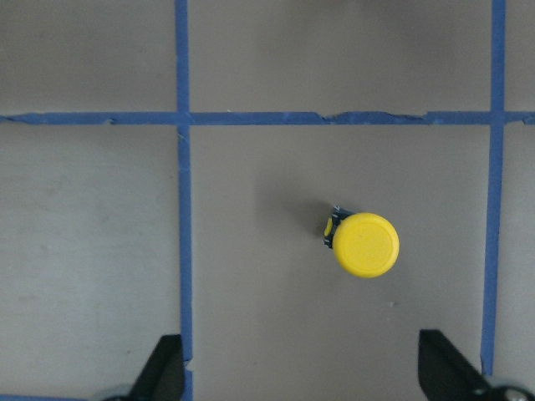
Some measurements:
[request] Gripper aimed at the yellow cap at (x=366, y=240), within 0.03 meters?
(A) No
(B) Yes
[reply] A
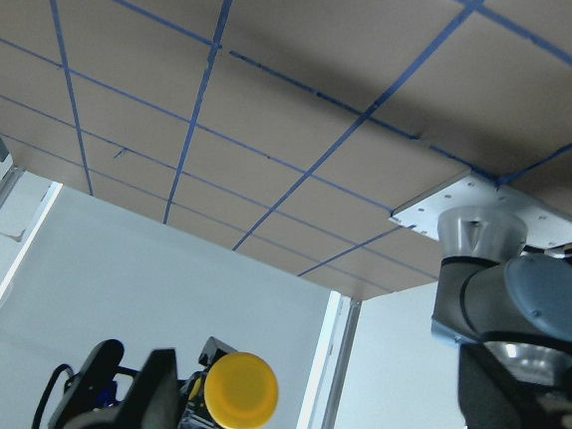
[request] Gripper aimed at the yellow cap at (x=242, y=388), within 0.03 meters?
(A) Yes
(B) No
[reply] B
